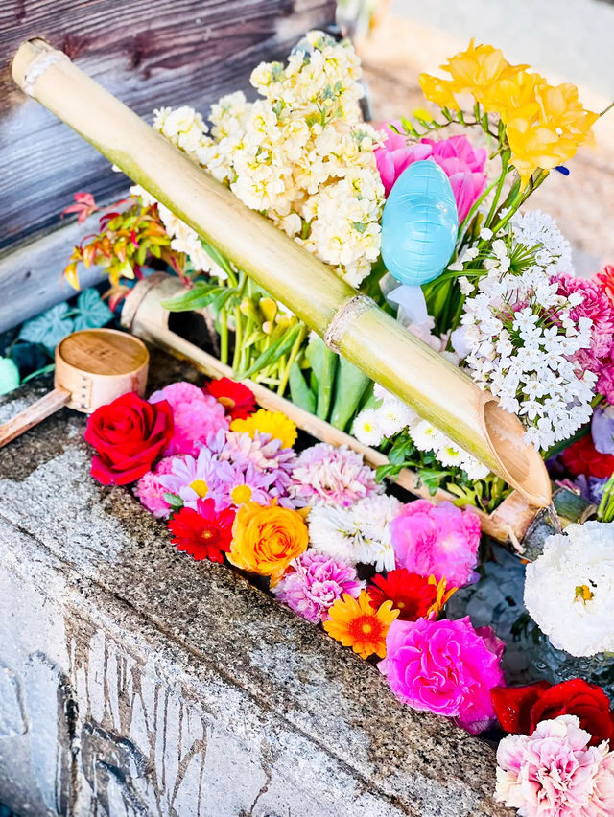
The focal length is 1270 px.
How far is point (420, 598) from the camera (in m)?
1.049
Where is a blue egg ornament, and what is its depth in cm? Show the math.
Pixel: (419, 224)
Opposite edges: (412, 286), (427, 159)
Size in the image = √((427 - 412)² + (286 - 159)²) = 128 px
Real size ≈ 10.3 cm
Depth = focal length · real size / size in the image = 1270 · 10.3 / 128 = 102.2 cm
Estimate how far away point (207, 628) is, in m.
1.027
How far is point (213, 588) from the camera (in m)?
1.064
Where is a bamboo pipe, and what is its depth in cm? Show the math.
Pixel: (285, 269)
Opposite edges: (20, 51), (550, 488)
Size in the image = √((550 - 20)² + (488 - 51)²) = 687 px
Real size ≈ 56.7 cm
Depth = focal length · real size / size in the image = 1270 · 56.7 / 687 = 104.8 cm
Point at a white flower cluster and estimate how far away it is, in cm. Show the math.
Pixel: (530, 335)
Opposite edges: (514, 218), (547, 448)
Size in the image = √((547 - 514)² + (448 - 218)²) = 232 px
Real size ≈ 18.5 cm
Depth = focal length · real size / size in the image = 1270 · 18.5 / 232 = 101.3 cm
